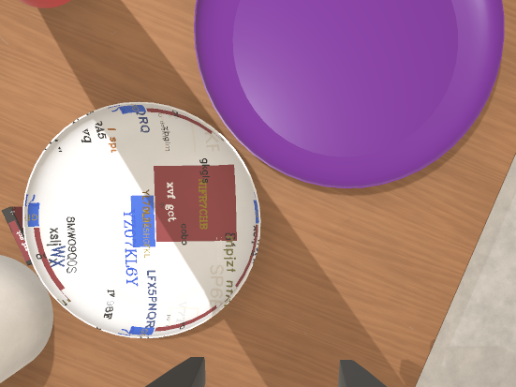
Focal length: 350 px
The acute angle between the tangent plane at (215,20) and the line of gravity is 65°.
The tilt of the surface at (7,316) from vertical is 1°.
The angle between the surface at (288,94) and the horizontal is 0°.
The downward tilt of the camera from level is 85°.
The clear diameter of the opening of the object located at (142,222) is 21.2 cm.
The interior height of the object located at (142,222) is 2.2 cm.
